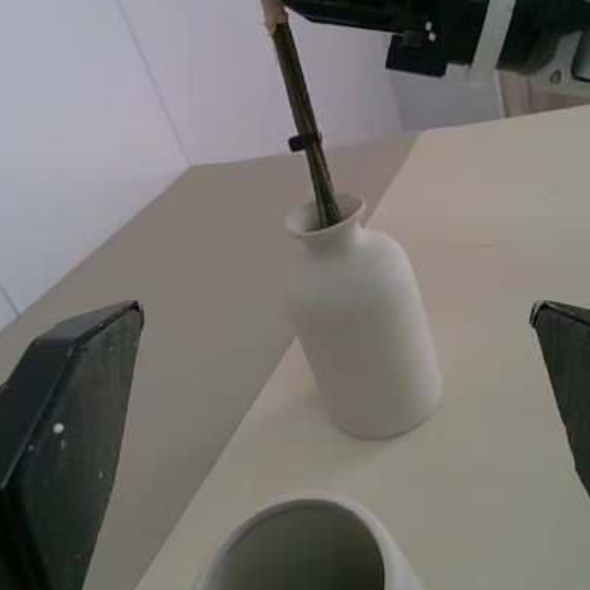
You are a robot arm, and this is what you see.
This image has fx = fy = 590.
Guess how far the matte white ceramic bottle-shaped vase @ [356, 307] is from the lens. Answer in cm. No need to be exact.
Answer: 33
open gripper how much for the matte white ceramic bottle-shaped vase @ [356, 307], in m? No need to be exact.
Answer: 0.08
